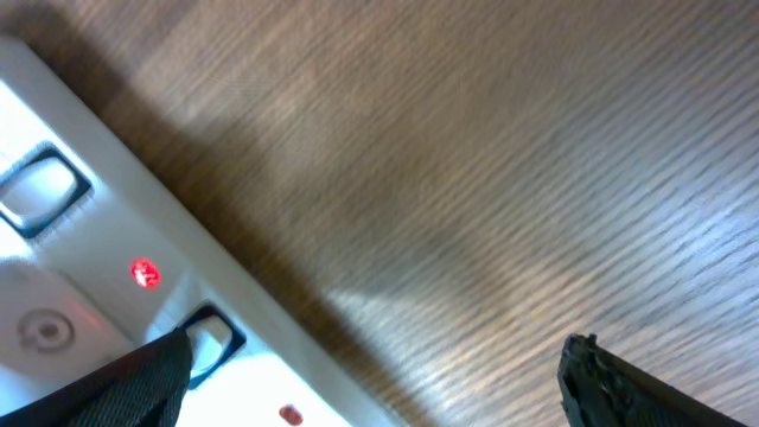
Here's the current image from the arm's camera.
Along the gripper's pointing direction, the small red light at (146, 273) lies ahead of the fingertips by 0.3 inches.
In the photo, the small red light at (146, 273) is found to the left of the gripper.
